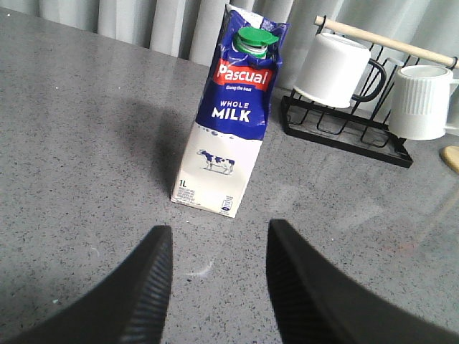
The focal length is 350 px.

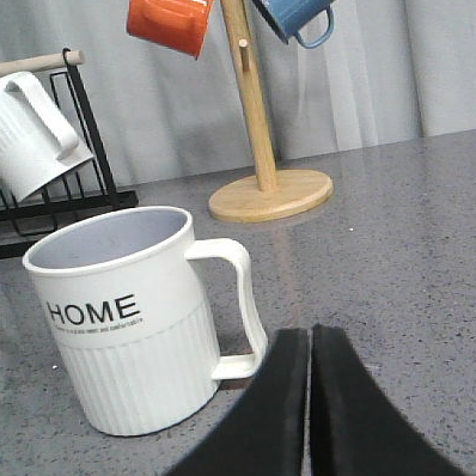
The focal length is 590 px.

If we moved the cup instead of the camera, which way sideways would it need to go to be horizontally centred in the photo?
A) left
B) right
B) right

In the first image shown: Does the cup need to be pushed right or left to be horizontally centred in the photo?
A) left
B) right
A) left

